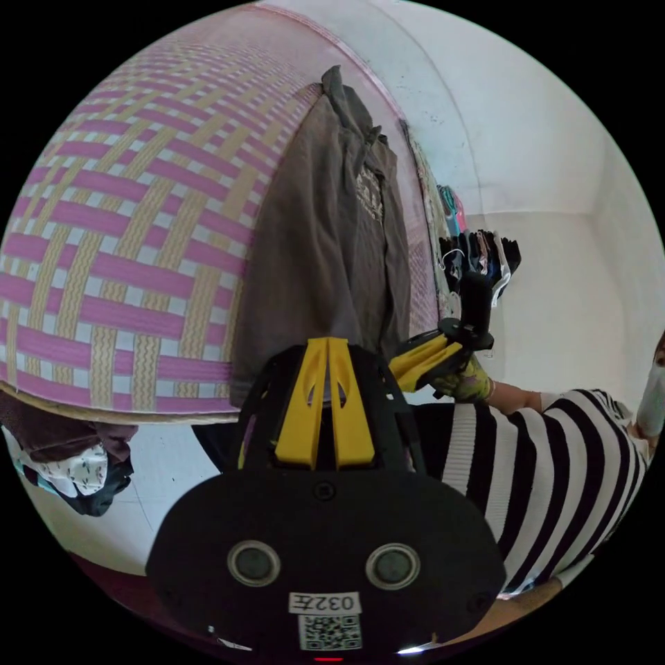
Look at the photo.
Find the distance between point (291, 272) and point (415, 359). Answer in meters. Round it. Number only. 0.15
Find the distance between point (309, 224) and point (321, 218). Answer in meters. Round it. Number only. 0.03
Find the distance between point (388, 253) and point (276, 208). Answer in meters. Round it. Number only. 0.23
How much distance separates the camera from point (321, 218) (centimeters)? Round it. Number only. 18
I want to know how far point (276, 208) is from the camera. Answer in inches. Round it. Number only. 6
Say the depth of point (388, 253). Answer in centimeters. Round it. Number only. 32
